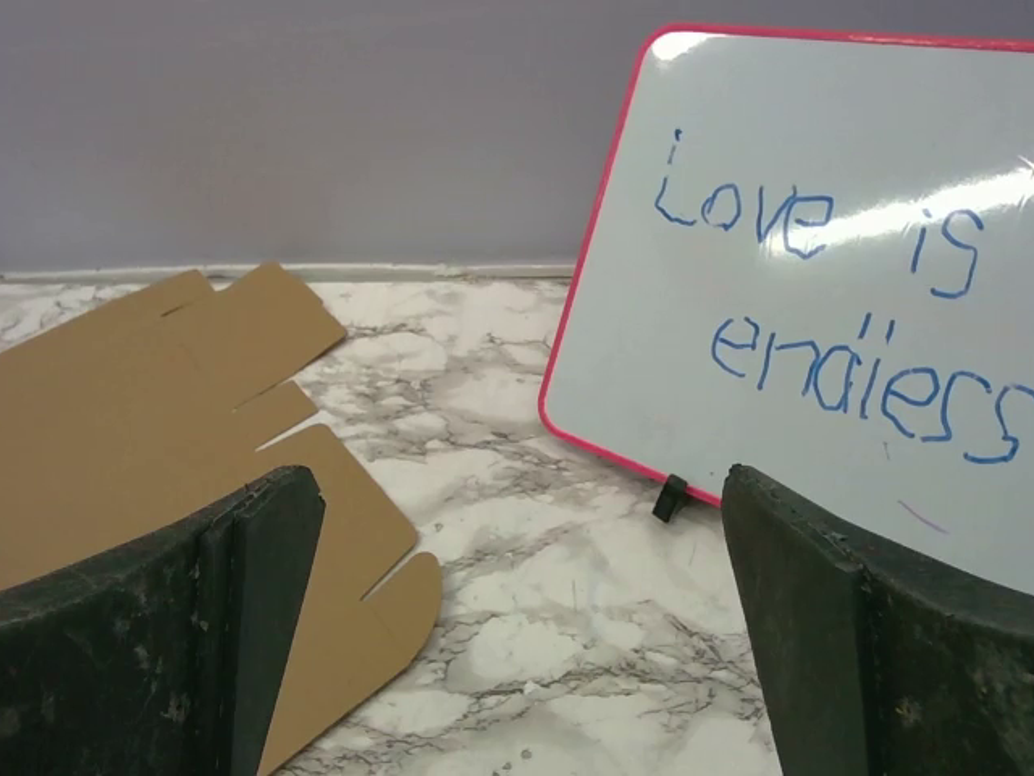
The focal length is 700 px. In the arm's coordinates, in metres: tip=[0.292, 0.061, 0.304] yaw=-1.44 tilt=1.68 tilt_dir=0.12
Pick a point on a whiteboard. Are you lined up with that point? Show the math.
Whiteboard: at (897, 307)
Spot straight below the gripper: below the picture
Error right in the picture: about 0.193 m
Error up in the picture: about 0.229 m
Picture right, in the arm's axes = (cos(yaw), sin(yaw)) = (cos(-1.44), sin(-1.44)) = (0.130, -0.991)
Picture up, in the arm's axes = (-sin(yaw), cos(yaw)) = (0.991, 0.130)
Move = error right * picture right + error up * picture up = 0.193 * (0.130, -0.991) + 0.229 * (0.991, 0.130) = (0.252, -0.161) m
Goal = tip + move = (0.292, 0.061) + (0.252, -0.161) = (0.544, -0.100) m
Distance to move = sqrt(0.252^2 + (-0.161)^2) = 0.299 m
Lined up (within 0.02 m)? 0.299 >= 0.02, so no
